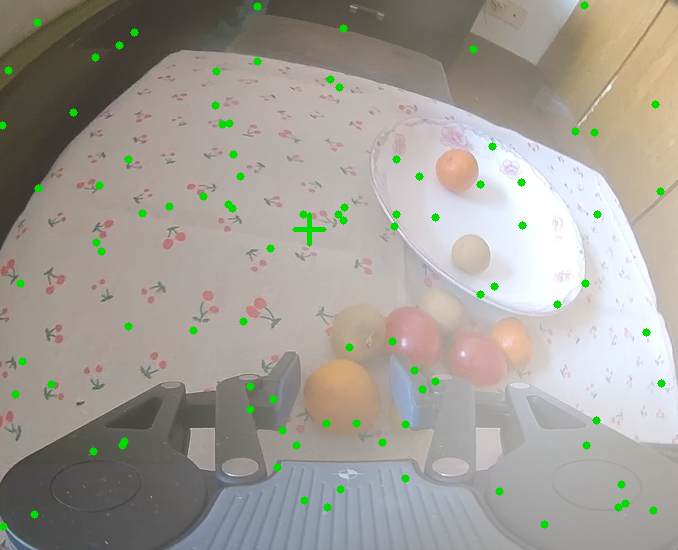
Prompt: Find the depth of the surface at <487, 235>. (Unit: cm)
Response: 25.2 cm

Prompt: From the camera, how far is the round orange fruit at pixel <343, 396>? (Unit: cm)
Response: 14.6 cm

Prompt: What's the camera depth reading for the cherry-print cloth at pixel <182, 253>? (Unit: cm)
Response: 18.6 cm

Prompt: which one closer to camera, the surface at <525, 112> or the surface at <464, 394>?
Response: the surface at <464, 394>

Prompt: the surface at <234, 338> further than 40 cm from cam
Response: no

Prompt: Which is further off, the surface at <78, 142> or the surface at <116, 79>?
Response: the surface at <116, 79>

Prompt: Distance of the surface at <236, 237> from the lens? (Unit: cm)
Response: 20.1 cm

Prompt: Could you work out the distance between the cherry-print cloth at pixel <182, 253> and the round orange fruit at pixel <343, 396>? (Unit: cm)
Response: 11.5 cm

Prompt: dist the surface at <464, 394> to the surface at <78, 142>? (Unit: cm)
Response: 28.7 cm

